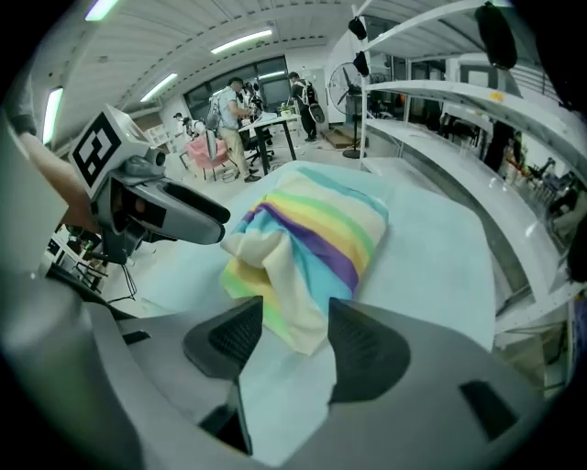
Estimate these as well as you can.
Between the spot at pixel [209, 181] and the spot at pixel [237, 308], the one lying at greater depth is the spot at pixel [209, 181].
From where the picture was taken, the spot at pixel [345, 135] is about 2.56 m away.
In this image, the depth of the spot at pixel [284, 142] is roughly 3.21 m.
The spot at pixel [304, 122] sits 2.69 m from the camera.
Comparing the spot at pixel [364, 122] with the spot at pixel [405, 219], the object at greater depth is the spot at pixel [364, 122].
